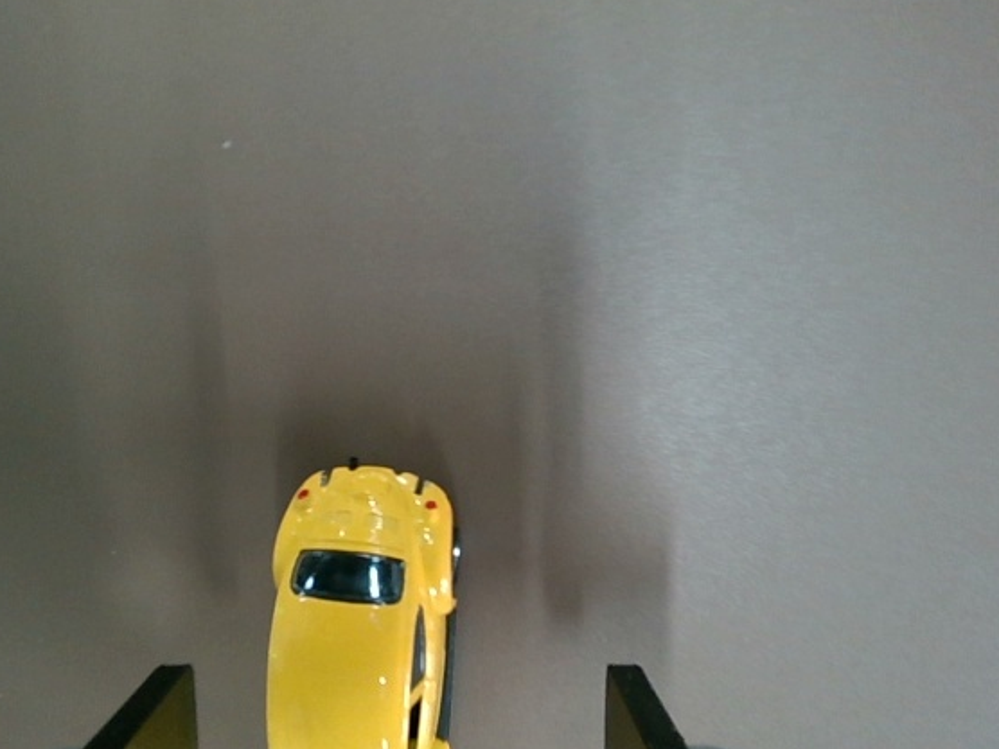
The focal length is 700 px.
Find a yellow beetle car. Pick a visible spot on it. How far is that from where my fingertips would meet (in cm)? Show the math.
Where the fingertips would meet: at (402, 678), depth ≈ 16.4 cm
Yellow beetle car: at (365, 555), depth ≈ 15.8 cm
Forward = object depth − fingertip depth = 15.8 − 16.4 = -0.6 cm
Right of the fingertips ≈ -0.8 cm
Down from the fingertips ≈ -3.0 cm
Total distance = √(forward² + right² + down²) = √((-0.6)² + (-0.8)² + (-3.0)²) = 3.2 cm
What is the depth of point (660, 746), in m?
0.116
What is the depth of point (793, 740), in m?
0.179
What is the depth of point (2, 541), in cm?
20.1
